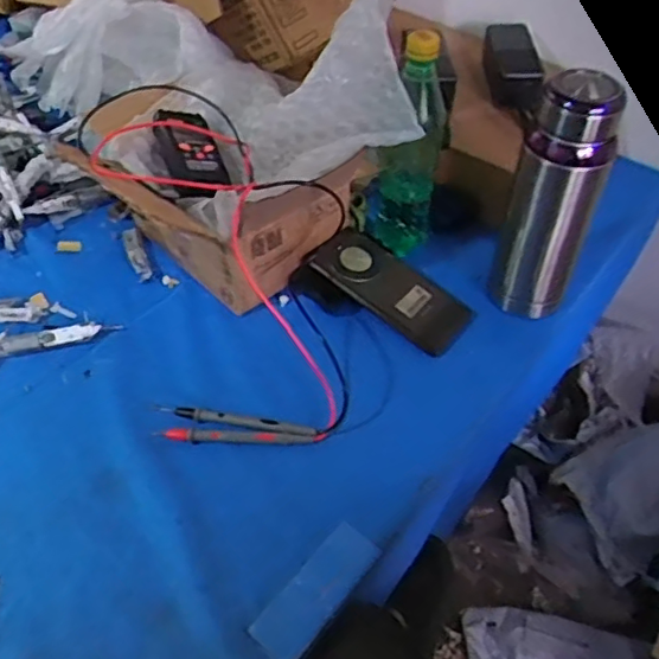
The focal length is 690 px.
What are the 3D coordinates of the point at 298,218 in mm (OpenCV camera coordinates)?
(-31, -108, 673)

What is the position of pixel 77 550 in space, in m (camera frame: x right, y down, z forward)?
(-0.196, 0.172, 0.536)

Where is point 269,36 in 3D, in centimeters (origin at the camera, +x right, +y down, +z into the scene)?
(-7.0, -34.2, 80.4)

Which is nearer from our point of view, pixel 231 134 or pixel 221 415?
pixel 221 415

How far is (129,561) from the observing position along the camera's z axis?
0.53m

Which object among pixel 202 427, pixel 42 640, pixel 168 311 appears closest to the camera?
pixel 42 640

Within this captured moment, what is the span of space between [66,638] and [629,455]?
87.7 cm

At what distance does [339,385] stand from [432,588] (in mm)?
591

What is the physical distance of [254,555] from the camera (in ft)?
1.76

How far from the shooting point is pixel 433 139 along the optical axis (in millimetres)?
678

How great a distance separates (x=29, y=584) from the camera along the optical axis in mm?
517

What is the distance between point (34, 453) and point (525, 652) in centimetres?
81.7

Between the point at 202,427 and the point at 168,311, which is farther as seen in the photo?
the point at 168,311

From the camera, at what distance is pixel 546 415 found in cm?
107.8

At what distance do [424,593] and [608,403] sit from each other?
0.41 m

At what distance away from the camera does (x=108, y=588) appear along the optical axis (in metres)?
0.52

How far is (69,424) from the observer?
611 millimetres

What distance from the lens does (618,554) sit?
1.10 metres

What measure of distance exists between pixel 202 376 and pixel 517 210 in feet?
1.11

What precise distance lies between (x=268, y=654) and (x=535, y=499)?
740mm

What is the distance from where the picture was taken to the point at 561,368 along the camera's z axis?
3.297 ft

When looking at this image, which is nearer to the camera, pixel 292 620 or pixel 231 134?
pixel 292 620

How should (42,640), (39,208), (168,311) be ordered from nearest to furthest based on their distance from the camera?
(42,640) < (168,311) < (39,208)
